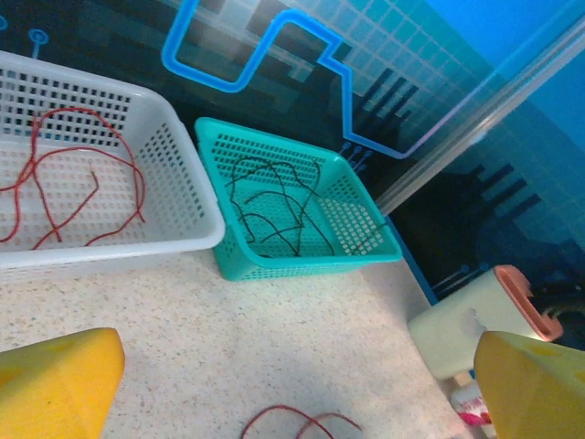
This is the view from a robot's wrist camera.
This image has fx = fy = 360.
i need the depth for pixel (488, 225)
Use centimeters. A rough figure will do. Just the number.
79
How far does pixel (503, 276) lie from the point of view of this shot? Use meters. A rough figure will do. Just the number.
0.59
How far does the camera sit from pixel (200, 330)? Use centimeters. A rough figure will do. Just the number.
43
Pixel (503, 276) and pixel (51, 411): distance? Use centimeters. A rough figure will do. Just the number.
66
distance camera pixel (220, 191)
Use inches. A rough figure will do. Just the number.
18
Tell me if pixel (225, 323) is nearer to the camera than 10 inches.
No
